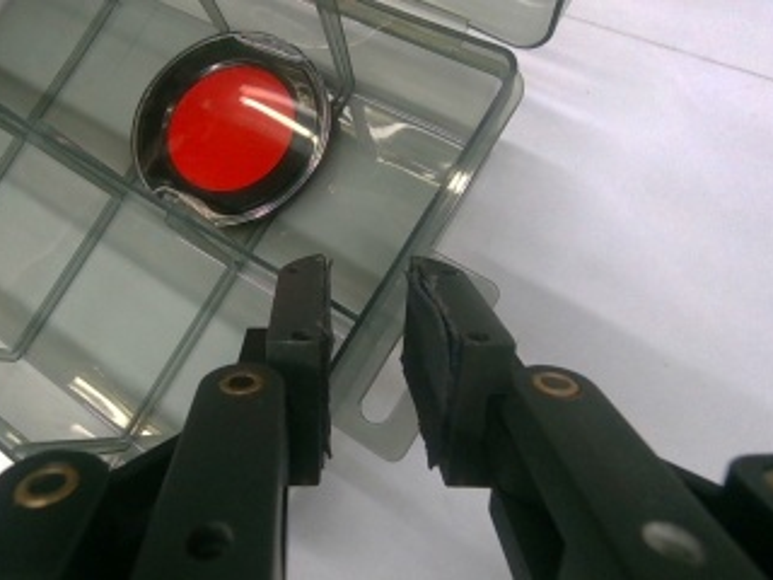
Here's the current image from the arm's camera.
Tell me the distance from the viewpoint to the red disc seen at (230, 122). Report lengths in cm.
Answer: 15
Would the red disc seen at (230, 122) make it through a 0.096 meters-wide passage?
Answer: yes
